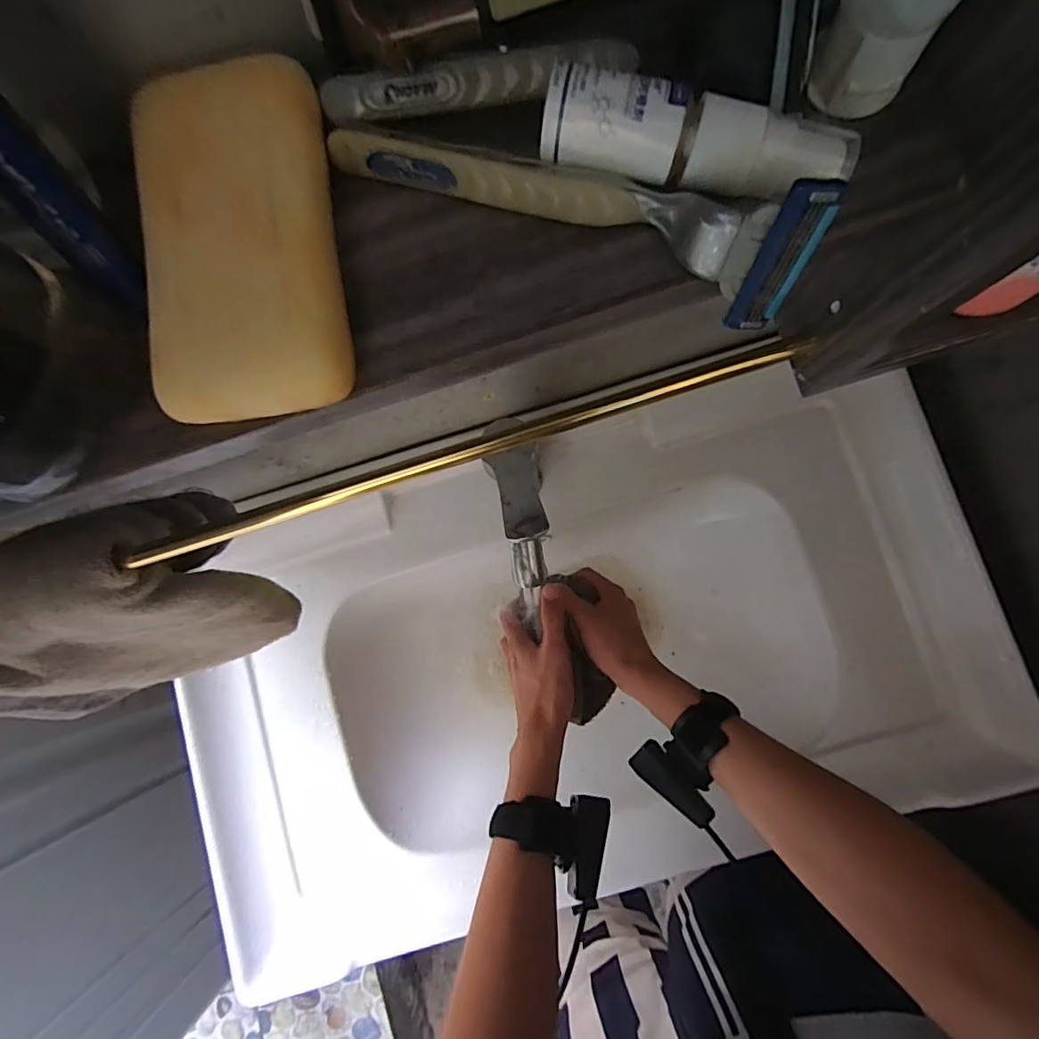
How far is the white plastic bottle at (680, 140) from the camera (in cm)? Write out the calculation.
Edges: (543, 110), (854, 170)
Actual size parallel to the image plane ≈ 8.0 cm
Size in the image = sqrt((854 - 543)^2 + (170 - 110)^2) = 317 px
Focal length ≈ 520 px
Depth = focal length * actual size / size in the image = 520 * 8.0 / 317 = 13.1 cm
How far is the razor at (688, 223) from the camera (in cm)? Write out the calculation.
Edges: (329, 154), (839, 213)
Actual size parallel to the image plane ≈ 13.4 cm
Size in the image = sqrt((839 - 329)^2 + (213 - 154)^2) = 513 px
Depth = focal length * actual size / size in the image = 520 * 13.4 / 513 = 13.6 cm
